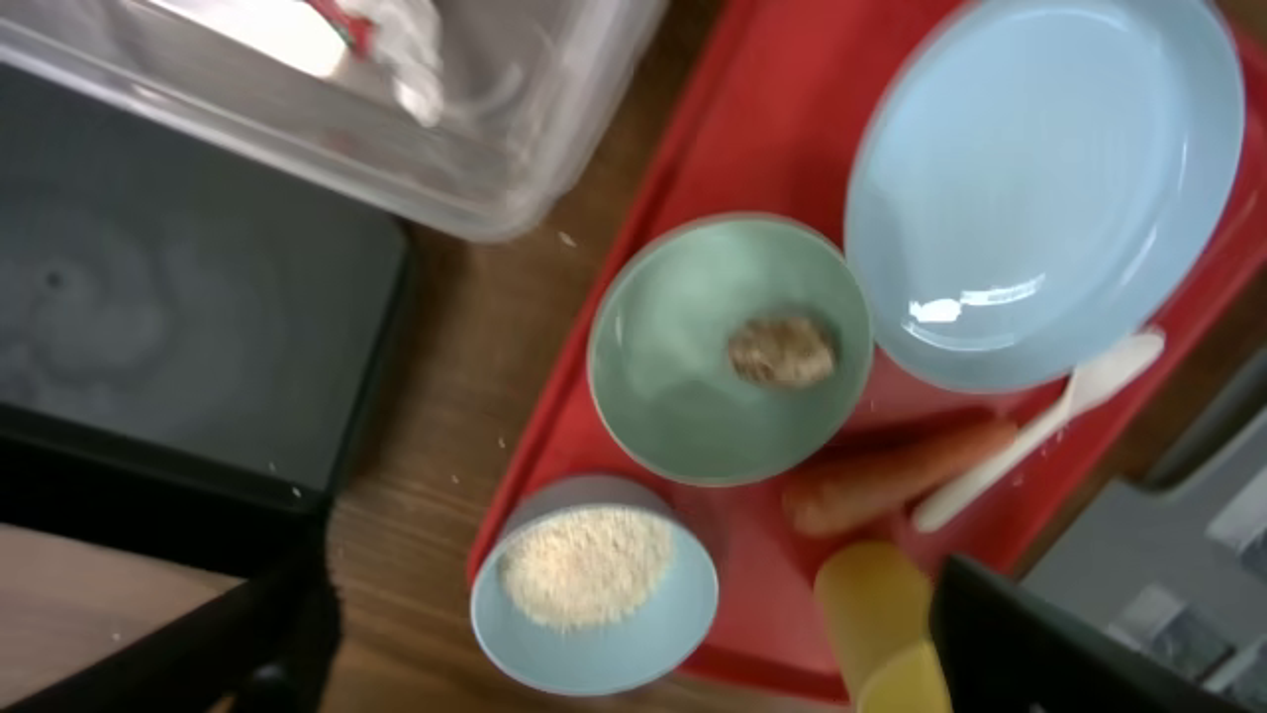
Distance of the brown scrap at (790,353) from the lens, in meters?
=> about 0.282 m
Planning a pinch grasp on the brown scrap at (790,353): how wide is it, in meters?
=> about 0.031 m
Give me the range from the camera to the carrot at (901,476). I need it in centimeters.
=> about 32.4 cm
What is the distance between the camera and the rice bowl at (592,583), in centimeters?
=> about 34.5 cm
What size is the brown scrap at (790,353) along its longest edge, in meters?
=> about 0.046 m
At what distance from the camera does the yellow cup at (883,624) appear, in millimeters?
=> about 314 mm
